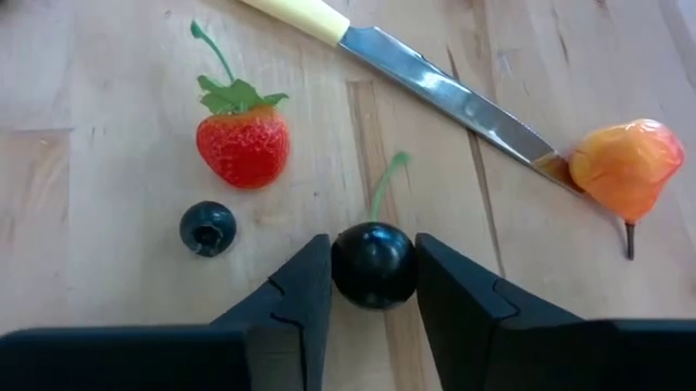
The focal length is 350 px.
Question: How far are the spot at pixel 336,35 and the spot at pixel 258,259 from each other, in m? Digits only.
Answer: 0.079

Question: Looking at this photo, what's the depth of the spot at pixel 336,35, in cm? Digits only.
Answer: 12.1

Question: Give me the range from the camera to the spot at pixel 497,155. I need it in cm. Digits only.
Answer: 13.1

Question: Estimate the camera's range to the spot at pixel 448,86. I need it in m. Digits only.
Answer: 0.129

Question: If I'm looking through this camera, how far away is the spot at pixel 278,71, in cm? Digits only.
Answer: 12.1

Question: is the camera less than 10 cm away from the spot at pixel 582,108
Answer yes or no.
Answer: no

